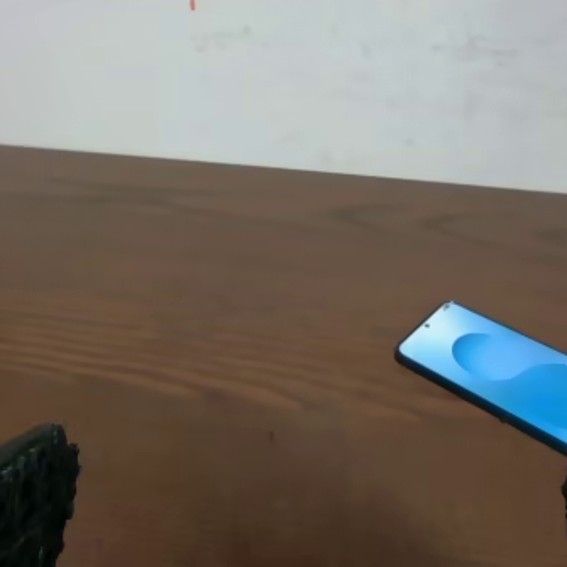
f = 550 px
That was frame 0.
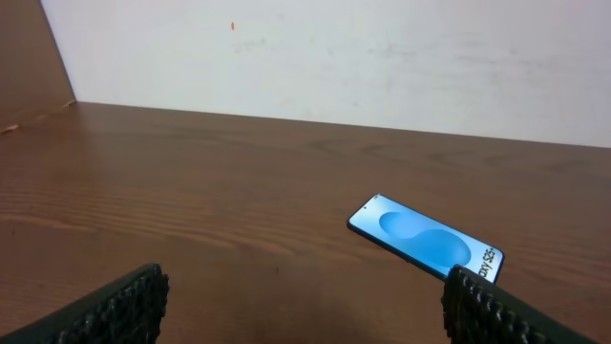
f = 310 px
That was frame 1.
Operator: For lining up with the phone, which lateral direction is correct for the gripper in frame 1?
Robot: Right
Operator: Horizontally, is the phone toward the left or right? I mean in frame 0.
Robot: Right
